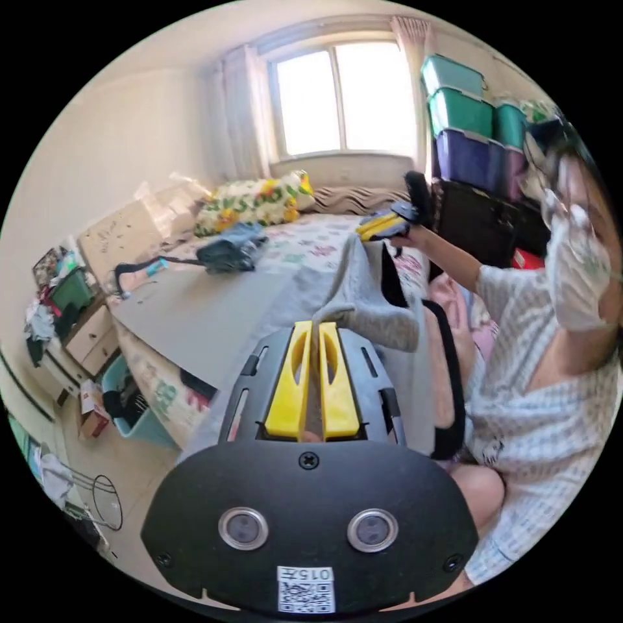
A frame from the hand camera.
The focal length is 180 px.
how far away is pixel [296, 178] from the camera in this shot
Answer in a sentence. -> The depth is 141.1 centimetres.
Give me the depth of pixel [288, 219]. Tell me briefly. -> Looks like 144.4 centimetres.
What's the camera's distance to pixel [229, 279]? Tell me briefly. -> Around 75.5 centimetres.
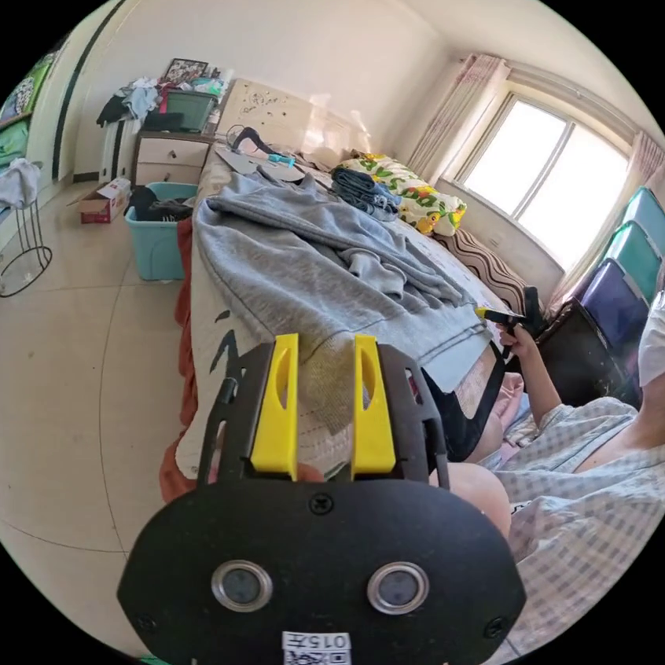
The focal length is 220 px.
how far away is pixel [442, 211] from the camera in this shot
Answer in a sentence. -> The depth is 151.8 centimetres.
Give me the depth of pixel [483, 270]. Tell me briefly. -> Looks like 156.0 centimetres.
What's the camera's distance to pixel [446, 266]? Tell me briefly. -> Around 102.1 centimetres.
